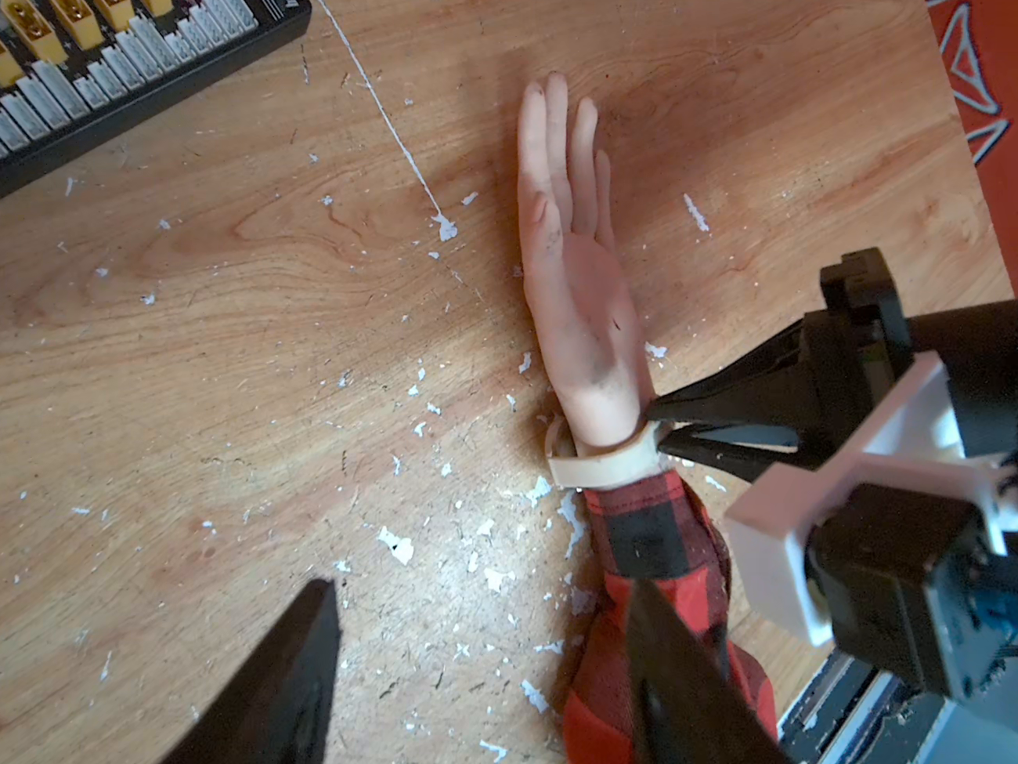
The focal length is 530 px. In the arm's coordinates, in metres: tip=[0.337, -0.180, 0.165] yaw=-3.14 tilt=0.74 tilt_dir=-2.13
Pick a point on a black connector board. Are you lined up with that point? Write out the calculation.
Black connector board: pixel (17, 38)
Spot straight below the gripper: (330, 476)
Gap right in the image ~ -0.113 m
Gap up in the image ~ 0.145 m
Image right, in the arm's axes = (cos(yaw), sin(yaw)) = (cos(-3.14), sin(-3.14)) = (-1.000, -0.002)
Image up, in the arm's axes = (-sin(yaw), cos(yaw)) = (0.002, -1.000)
Move = gap right * image right + gap up * image up = -0.113 * (-1.000, -0.002) + 0.145 * (0.002, -1.000) = (0.113, -0.145) m
Target = tip + move = (0.337, -0.180) + (0.113, -0.145) = (0.450, -0.325) m
Distance to move = sqrt(0.113**2 + (-0.145)**2) = 0.184 m
Lined up (within 0.02 m)? 0.184 >= 0.02, so no
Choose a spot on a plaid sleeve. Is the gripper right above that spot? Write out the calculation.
Plaid sleeve: pixel (654, 534)
Spot straight below the gripper: (330, 476)
Gap right in the image ~ 0.145 m
Gap up in the image ~ -0.030 m
Image right, in the arm's axes = (cos(yaw), sin(yaw)) = (cos(-3.14), sin(-3.14)) = (-1.000, -0.002)
Image up, in the arm's axes = (-sin(yaw), cos(yaw)) = (0.002, -1.000)
Move = gap right * image right + gap up * image up = 0.145 * (-1.000, -0.002) + (-0.030) * (0.002, -1.000) = (-0.145, 0.030) m
Target = tip + move = (0.337, -0.180) + (-0.145, 0.030) = (0.192, -0.150) m
Distance to move = sqrt((-0.145)**2 + 0.030**2) = 0.148 m
Lined up (within 0.02 m)? 0.148 >= 0.02, so no
